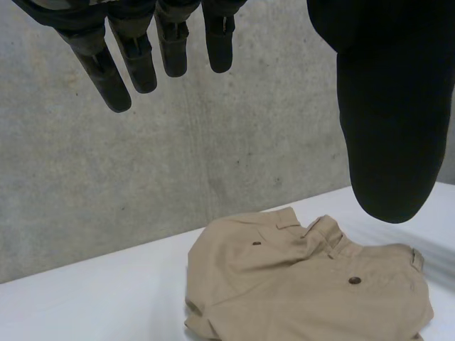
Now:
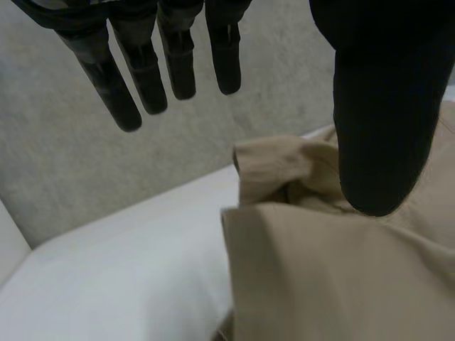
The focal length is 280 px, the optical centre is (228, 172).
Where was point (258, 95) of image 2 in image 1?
[237, 162]
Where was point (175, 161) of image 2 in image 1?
[140, 219]
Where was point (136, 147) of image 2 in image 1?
[101, 200]
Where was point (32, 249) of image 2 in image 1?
out of view
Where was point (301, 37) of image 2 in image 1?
[286, 112]
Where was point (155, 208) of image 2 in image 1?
[108, 273]
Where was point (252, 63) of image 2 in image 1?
[235, 131]
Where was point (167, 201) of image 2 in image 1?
[123, 265]
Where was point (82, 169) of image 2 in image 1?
[36, 216]
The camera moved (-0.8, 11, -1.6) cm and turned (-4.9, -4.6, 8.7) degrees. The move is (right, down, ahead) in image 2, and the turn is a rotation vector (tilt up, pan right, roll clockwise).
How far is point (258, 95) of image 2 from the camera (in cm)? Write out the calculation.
Match in image 1: (237, 162)
Lens distortion: small
Without the rotation = (237, 162) rotated by (4.9, 4.6, -8.7) degrees = (256, 135)
Parallax in y = 135 − 95 = 40 px
Pixels from centre = 135 − 172 = -37 px
Depth = (focal length × move down − pixels from centre × move ahead) ÷ parallax = (280 × 11 − (-37) × (-1.6)) ÷ 40 = (3080 − 59.2) ÷ 40 = 3020.8 ÷ 40 = 75.5 cm
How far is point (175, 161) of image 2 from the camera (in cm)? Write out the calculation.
Match in image 1: (140, 219)
Lens distortion: small
Without the rotation = (140, 219) rotated by (4.9, 4.6, -8.7) degrees = (171, 205)
Parallax in y = 205 − 161 = 44 px
Pixels from centre = 205 − 172 = 33 px
Depth = (focal length × move down − pixels from centre × move ahead) ÷ parallax = (280 × 11 − 33 × (-1.6)) ÷ 44 = (3080 − (-52.8)) ÷ 44 = 3132.8 ÷ 44 = 71.2 cm
